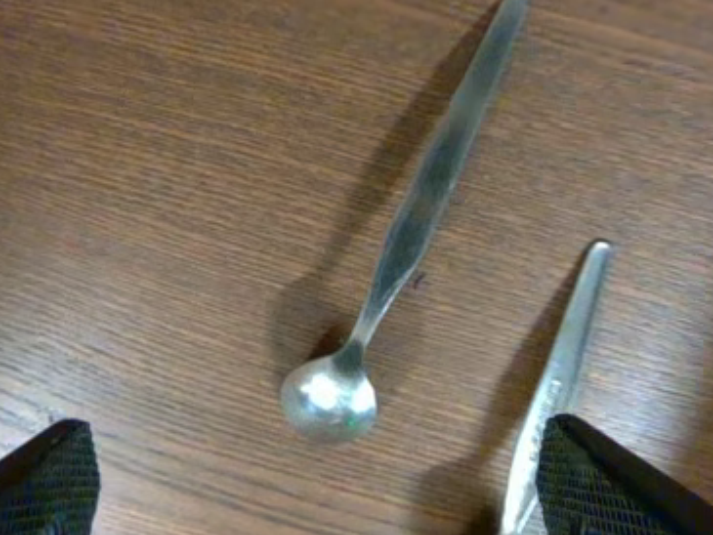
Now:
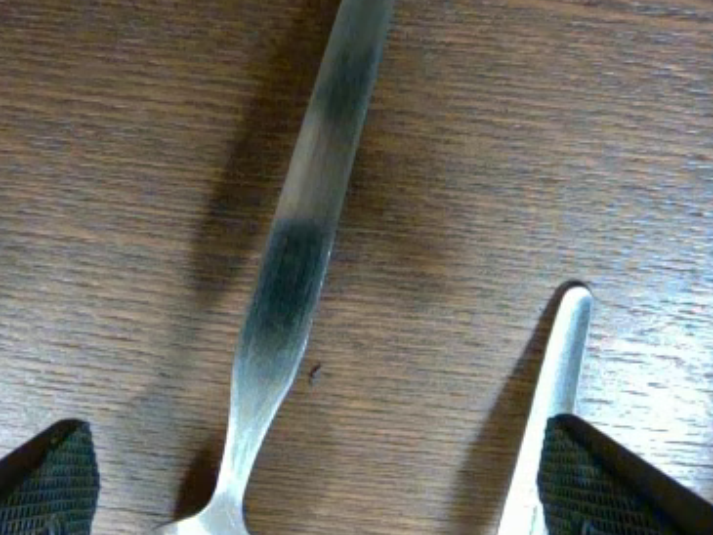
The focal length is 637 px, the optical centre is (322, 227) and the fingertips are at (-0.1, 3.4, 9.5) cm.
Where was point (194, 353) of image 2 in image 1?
[343, 255]
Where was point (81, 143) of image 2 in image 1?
[305, 103]
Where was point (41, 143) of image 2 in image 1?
[282, 100]
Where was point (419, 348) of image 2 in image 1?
[491, 272]
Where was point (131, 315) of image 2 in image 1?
[307, 221]
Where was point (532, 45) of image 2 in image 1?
[590, 82]
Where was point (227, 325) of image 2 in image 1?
[370, 237]
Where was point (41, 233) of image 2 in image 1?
[265, 157]
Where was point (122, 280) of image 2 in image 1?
[308, 195]
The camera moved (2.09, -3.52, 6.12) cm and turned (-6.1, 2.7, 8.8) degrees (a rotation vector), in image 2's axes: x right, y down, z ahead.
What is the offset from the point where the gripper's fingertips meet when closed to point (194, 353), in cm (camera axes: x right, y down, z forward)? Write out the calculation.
In image 1: (343, 255)
Lens distortion: small
Corrected for the turn = (343, 255) rotated by (6.1, -2.7, -8.8) degrees = (312, 186)
Disparity in y = 186 - 353 = -167 px
Pixels from centre = 186 - 227 = -41 px
Depth = (focal length * move down - pixels from centre * move ahead) / disparity = (637 * (-3.52) - (-41) * 6.12) / (-167) = (-2242.24 - (-250.92)) / (-167) = -1991.32 / (-167) = 11.9 cm
Right of the camera = (x - centre x) * depth / focal length = (194 - 322) * 11.9 / 637 = -2.4 cm
Down from the camera = (y - centre y) * depth / focal length = (353 - 227) * 11.9 / 637 = 2.4 cm
Offset = (right, down, depth) - fingertips = (-2.4, 2.4, 11.9) - (-0.1, 3.4, 9.5) = (-2.3, -1.0, 2.4) cm
Is that point where the fingertips would close? no
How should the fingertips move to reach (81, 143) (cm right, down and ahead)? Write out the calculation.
In image 1: (305, 103)
Lens distortion: small
Corrected for the turn = (305, 103) rotated by (6.1, -2.7, -8.8) degrees = (249, 37)
Disparity in x = 249 - 81 = 168 px
Pixels from centre = 249 - 322 = -73 px
Depth = (focal length * move right - pixels from centre * move ahead) / disparity = (637 * 2.09 - (-73) * 6.12) / 168 = (1331.33 - (-446.76)) / 168 = 1778.09 / 168 = 10.6 cm
Right of the camera = (x - centre x) * depth / focal length = (81 - 322) * 10.6 / 637 = -4.0 cm
Down from the camera = (y - centre y) * depth / focal length = (143 - 227) * 10.6 / 637 = -1.4 cm
Offset = (right, down, depth) - fingertips = (-4.0, -1.4, 10.6) - (-0.1, 3.4, 9.5) = (-3.9, -4.8, 1.1) cm
Is that point where the fingertips would close? no
